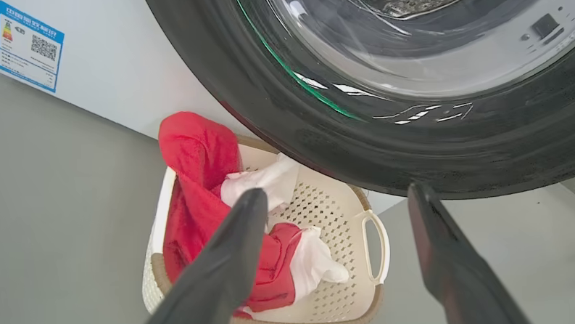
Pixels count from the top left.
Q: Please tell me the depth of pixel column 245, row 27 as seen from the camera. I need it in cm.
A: ~32.1 centimetres.
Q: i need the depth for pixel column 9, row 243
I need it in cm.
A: ~39.9 centimetres.
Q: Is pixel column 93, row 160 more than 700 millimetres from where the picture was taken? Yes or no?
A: No.
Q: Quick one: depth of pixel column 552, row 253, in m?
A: ~1.041 metres.
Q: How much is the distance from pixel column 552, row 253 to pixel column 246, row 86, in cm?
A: ~119.2 centimetres.
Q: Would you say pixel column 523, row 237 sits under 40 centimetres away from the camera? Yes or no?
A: No.
